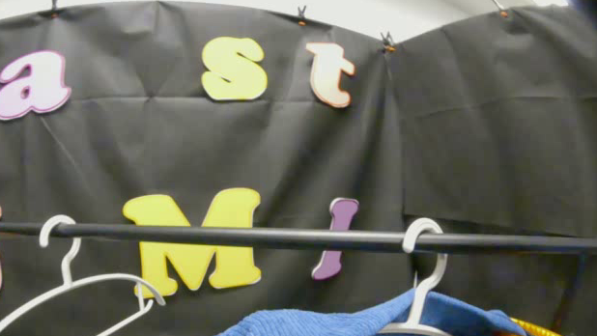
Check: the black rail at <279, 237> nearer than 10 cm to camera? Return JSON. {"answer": false}
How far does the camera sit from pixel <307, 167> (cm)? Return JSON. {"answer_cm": 87.7}
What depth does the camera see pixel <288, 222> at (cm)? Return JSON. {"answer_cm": 82.5}
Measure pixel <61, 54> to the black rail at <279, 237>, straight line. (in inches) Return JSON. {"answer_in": 29.9}
